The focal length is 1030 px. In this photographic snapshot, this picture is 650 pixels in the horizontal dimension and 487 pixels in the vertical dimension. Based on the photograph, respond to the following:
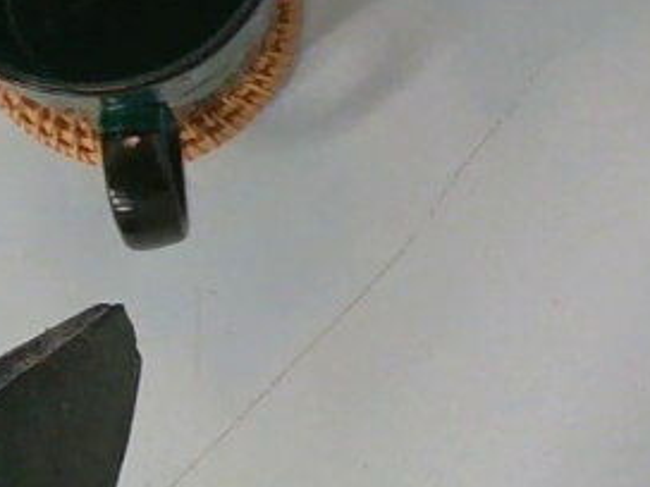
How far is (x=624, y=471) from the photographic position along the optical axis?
32.6cm

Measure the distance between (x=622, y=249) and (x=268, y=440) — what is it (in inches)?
5.03

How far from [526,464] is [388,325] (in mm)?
63

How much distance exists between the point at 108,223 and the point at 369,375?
0.092 meters

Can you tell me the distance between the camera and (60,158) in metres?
0.321

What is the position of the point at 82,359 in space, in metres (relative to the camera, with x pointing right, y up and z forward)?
(-0.029, -0.014, 0.130)

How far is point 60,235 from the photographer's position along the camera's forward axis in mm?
320

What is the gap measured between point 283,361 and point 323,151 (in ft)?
0.218

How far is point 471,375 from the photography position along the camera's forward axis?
325 mm

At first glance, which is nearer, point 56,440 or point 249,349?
point 56,440

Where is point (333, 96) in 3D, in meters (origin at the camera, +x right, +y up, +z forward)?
(0.003, 0.046, 0.324)

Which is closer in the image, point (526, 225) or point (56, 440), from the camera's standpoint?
point (56, 440)

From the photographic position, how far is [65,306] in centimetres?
32.0

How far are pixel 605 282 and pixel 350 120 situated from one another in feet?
0.320

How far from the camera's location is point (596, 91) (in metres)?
0.328

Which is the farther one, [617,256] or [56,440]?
[617,256]

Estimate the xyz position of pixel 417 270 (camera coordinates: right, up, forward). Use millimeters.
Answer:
(30, -8, 324)

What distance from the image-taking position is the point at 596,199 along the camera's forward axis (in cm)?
32.7

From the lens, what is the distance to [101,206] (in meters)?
0.321

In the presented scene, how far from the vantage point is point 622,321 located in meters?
0.327

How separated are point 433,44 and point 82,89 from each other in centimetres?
13.2
